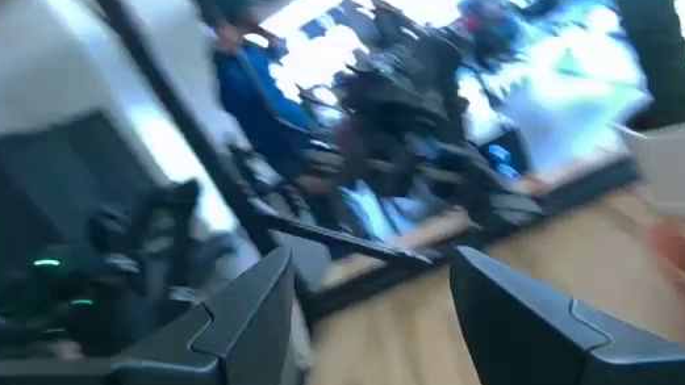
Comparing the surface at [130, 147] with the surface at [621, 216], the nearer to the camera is the surface at [621, 216].
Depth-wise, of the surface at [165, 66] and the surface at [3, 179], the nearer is the surface at [165, 66].
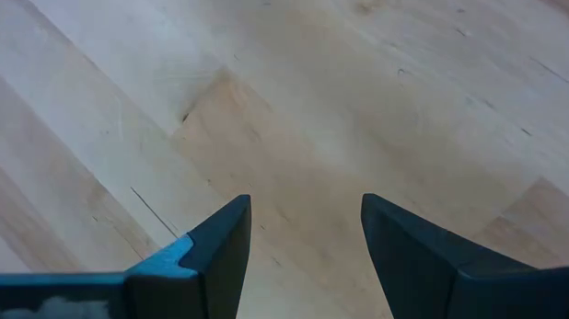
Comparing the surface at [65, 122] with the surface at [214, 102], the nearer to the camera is the surface at [214, 102].
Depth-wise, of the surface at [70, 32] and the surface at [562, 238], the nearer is the surface at [562, 238].
